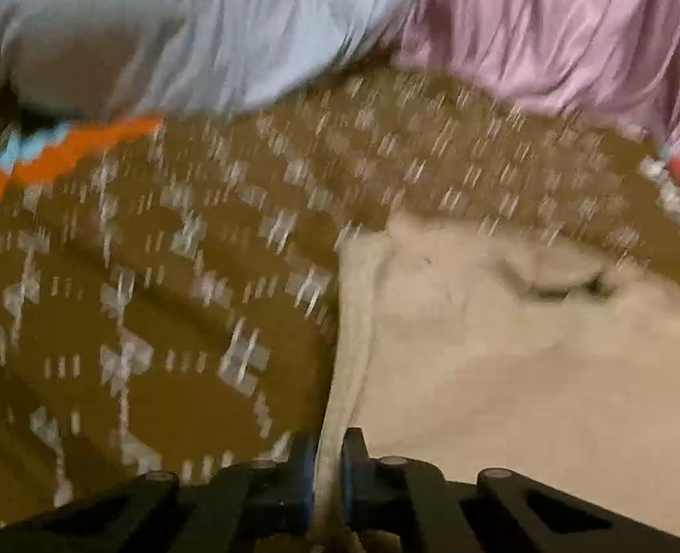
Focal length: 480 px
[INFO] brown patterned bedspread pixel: [64, 331]
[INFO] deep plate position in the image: can't see any deep plate
